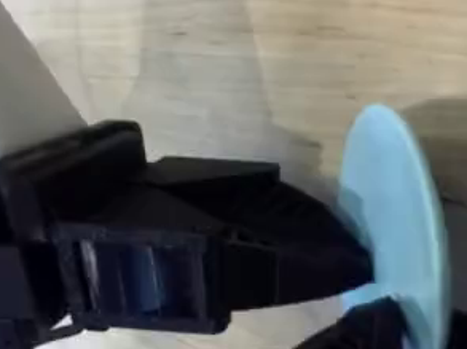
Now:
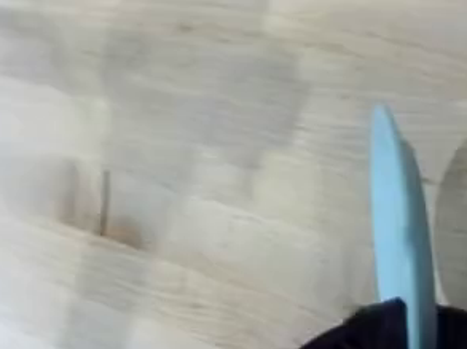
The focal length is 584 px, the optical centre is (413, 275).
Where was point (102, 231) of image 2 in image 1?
hidden
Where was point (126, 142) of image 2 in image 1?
hidden
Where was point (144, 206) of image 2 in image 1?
hidden
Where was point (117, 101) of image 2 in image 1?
hidden
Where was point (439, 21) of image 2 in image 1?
out of view
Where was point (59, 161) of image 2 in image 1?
hidden
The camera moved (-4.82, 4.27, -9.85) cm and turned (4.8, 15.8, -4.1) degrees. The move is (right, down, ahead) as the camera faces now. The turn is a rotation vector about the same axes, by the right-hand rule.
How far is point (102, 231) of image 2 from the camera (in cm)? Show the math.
In image 1: hidden, so can't triangulate
Depth by eye ≈ 40.5 cm
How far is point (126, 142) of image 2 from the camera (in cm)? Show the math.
In image 1: hidden, so can't triangulate
Depth by eye ≈ 39.0 cm
